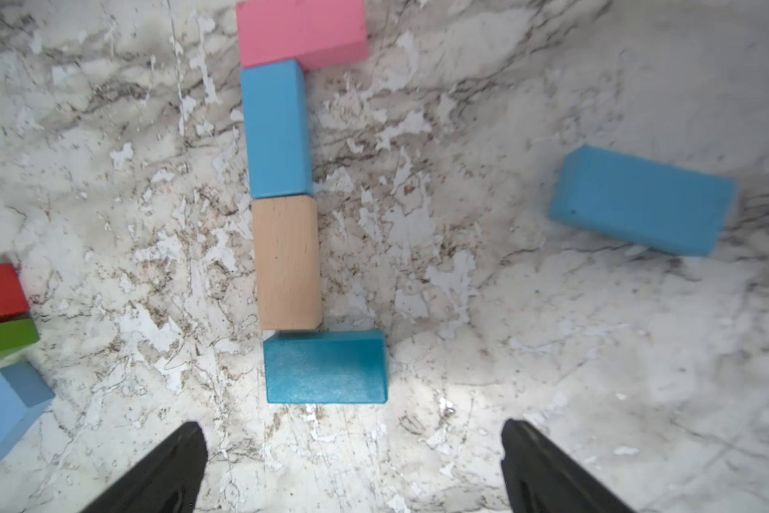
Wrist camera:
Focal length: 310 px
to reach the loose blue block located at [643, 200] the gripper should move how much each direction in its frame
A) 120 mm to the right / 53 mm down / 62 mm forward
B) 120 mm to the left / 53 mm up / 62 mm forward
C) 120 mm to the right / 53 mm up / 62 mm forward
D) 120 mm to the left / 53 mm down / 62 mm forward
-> C
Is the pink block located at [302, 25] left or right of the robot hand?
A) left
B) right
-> A
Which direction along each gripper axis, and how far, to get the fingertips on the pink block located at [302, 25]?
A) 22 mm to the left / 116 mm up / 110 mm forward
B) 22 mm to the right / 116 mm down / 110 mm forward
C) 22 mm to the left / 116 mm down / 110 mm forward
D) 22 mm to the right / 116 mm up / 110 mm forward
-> A
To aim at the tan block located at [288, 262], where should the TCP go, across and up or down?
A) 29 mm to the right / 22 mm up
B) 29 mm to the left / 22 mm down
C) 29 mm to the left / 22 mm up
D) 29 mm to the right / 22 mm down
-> C
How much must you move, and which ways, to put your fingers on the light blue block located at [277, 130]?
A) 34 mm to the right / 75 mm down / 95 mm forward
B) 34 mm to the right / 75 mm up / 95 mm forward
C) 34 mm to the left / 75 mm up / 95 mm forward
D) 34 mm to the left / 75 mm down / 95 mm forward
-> C
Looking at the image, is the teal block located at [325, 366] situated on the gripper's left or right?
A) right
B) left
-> B
